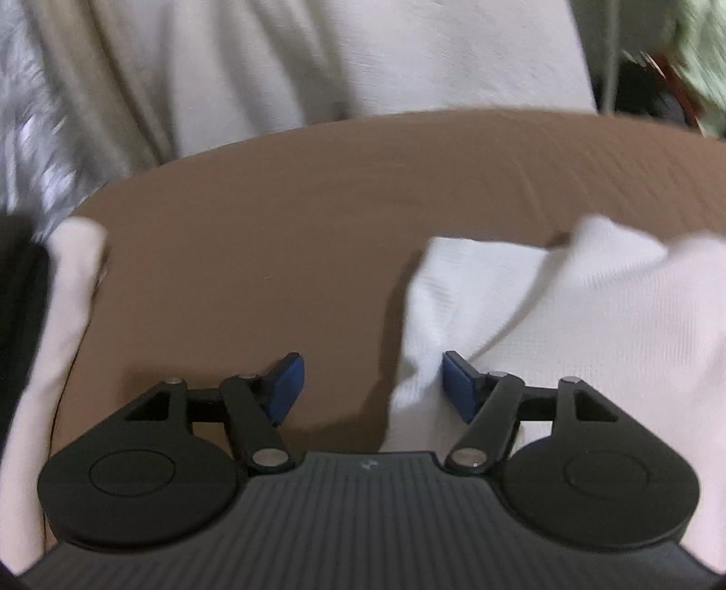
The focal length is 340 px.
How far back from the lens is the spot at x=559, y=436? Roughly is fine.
6 cm.

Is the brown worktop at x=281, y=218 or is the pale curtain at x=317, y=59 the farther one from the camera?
The pale curtain.

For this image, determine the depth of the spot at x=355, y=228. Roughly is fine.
26 cm.

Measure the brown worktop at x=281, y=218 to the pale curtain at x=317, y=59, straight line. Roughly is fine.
38 cm.

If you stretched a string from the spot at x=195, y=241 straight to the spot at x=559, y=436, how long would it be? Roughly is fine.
33 cm.

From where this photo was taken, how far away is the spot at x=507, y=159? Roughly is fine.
29 cm.

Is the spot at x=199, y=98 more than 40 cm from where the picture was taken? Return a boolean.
True

